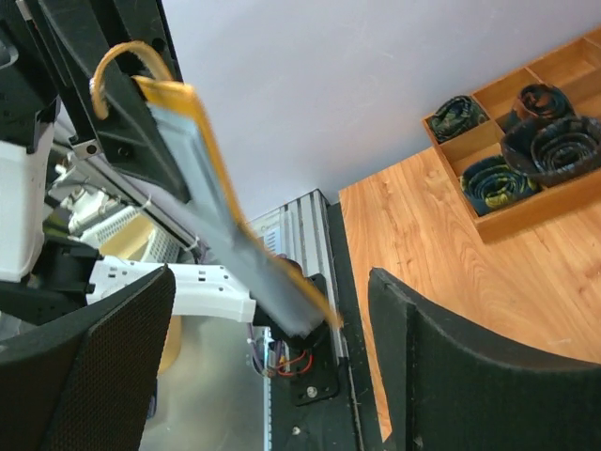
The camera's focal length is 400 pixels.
> Are the camera and the spot at (533, 281) separated by more than 20 centimeters? Write 1 for yes and 0 for no.
1
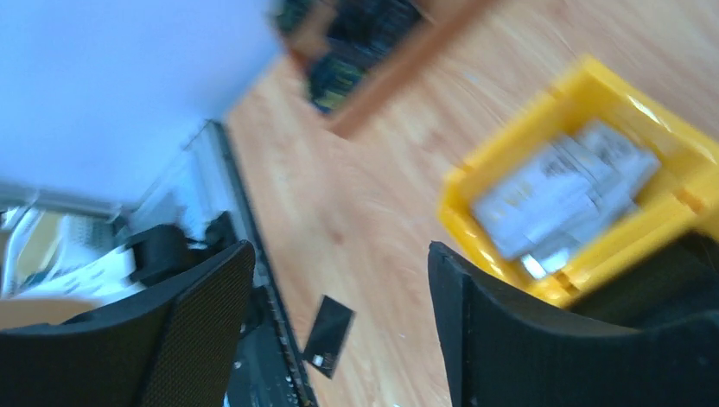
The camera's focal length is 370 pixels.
> Are the camera and the spot at (690, 205) separated by more than 40 centimeters? Write 1 for yes and 0 for no.
0
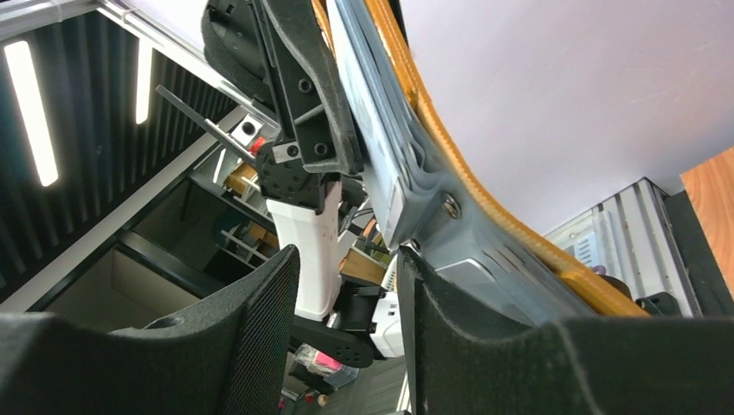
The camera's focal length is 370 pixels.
> Are the camera and the spot at (510, 192) separated by more than 30 centimeters? Write 1 for yes and 0 for no.
1
